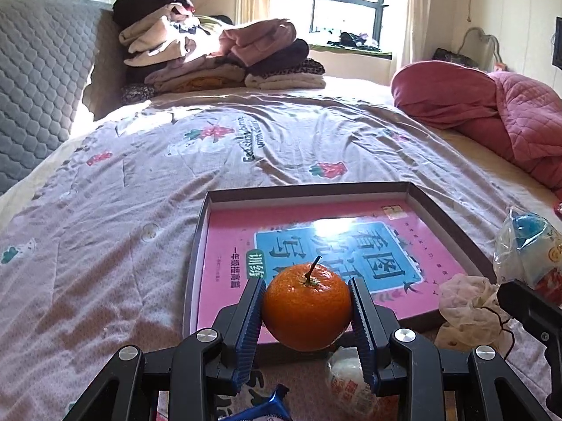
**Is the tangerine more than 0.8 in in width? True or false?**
true

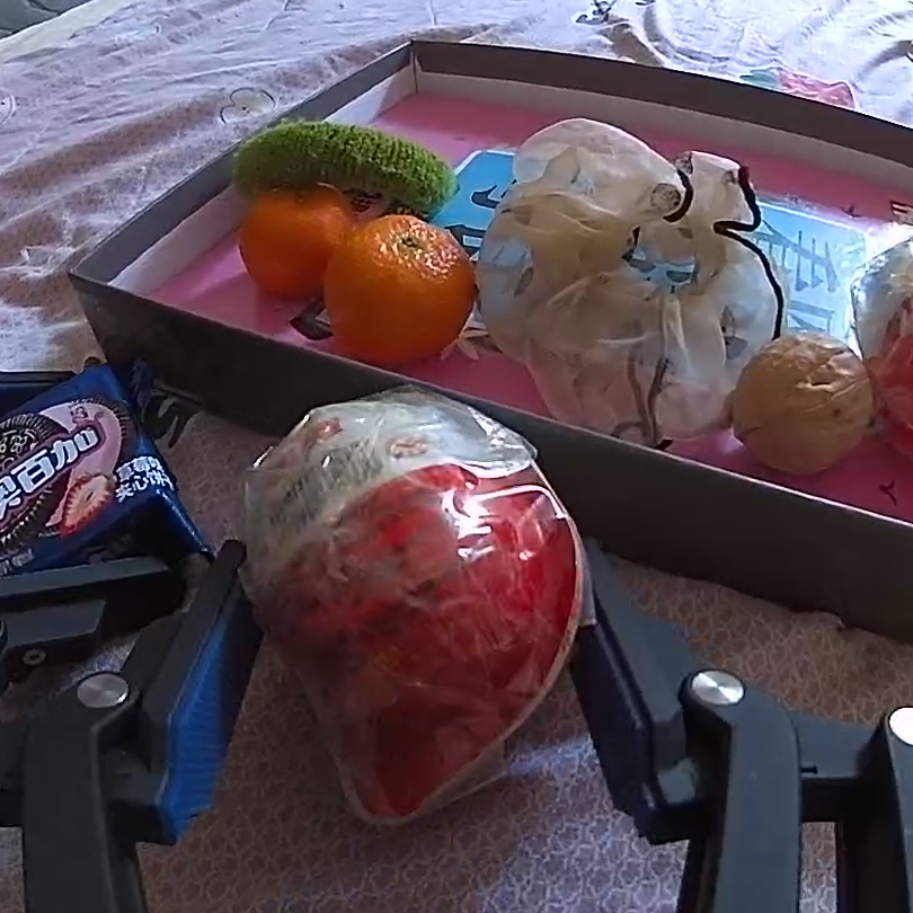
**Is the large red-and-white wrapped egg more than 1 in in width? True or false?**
true

